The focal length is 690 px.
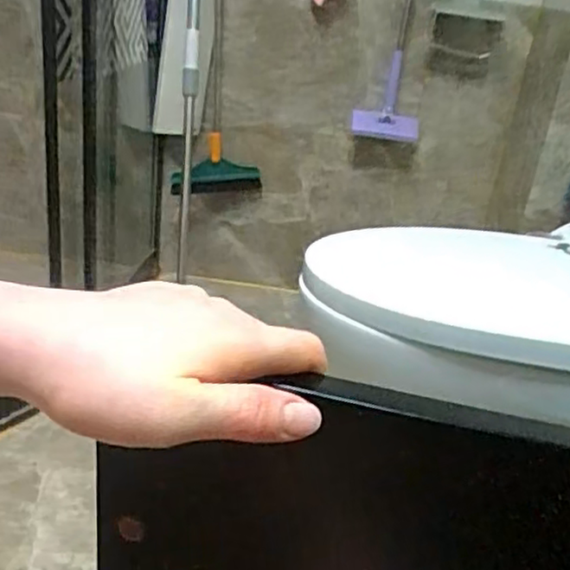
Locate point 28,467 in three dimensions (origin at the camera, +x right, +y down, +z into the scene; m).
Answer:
(-0.430, 0.306, 1.153)

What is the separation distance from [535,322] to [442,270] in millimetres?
169

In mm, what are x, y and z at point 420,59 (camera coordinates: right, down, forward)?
(298, -493, 1514)

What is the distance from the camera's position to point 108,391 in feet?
0.803

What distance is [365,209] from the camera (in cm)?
172.8

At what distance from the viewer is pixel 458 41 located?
4.818 ft

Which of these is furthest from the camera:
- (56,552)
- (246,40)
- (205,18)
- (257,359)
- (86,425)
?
(246,40)

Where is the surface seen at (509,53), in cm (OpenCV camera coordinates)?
(48.0, -49.3, 147.2)

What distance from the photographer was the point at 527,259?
1.090 meters

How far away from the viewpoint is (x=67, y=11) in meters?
1.183

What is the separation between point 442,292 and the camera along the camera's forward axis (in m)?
1.091

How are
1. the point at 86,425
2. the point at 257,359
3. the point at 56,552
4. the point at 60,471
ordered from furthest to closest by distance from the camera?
the point at 60,471 → the point at 56,552 → the point at 257,359 → the point at 86,425

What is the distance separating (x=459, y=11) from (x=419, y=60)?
13.3 centimetres

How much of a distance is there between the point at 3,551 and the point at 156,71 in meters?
0.993

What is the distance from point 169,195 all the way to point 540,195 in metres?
0.883

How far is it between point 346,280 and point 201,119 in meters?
0.733

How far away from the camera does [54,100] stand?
5.784 ft

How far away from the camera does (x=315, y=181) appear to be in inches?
66.93

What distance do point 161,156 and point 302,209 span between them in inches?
15.23

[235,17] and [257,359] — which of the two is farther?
[235,17]

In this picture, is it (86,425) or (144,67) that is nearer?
(86,425)

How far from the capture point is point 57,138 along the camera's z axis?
1911 millimetres

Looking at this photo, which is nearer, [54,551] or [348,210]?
[54,551]
